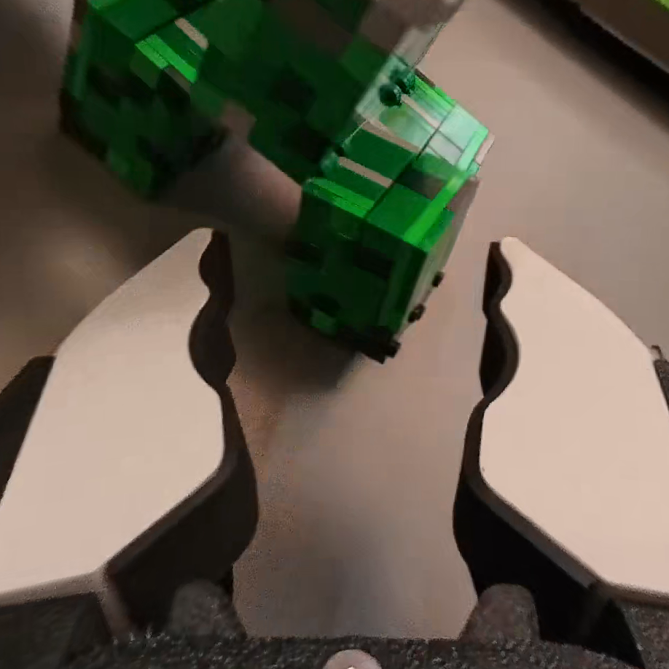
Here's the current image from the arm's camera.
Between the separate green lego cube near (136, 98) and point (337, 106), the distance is 0.056 m.
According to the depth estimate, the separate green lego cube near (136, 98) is 0.136 m from the camera.
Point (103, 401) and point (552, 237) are 0.207 m apart.
